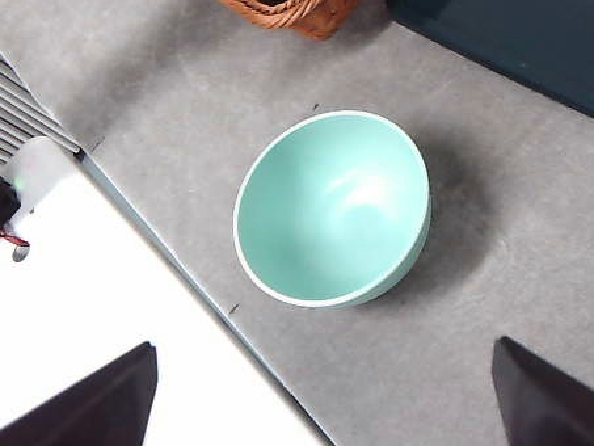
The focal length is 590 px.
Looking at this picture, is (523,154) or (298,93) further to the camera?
(298,93)

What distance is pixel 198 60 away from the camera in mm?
513

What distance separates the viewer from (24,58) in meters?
0.639

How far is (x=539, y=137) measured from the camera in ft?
1.141

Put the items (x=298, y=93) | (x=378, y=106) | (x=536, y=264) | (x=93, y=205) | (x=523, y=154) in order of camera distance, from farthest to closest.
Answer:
(x=93, y=205), (x=298, y=93), (x=378, y=106), (x=523, y=154), (x=536, y=264)

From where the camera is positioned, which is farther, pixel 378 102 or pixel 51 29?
pixel 51 29

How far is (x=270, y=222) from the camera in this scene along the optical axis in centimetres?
36.9

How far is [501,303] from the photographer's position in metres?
0.324

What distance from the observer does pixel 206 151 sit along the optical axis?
18.48 inches

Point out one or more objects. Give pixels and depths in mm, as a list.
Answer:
- dark tray (592,7): 358 mm
- teal bowl (333,207): 389 mm

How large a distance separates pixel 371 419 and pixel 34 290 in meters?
0.306

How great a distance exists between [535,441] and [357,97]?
0.346 m

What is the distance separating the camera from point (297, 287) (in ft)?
1.117

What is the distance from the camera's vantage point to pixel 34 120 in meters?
1.290

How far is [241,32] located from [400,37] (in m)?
0.147

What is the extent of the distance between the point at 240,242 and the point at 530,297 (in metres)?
0.164

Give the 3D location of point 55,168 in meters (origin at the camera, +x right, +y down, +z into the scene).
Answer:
(-0.216, -0.049, 0.542)

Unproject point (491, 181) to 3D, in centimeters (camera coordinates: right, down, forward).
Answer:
(11.7, -2.5, 35.2)
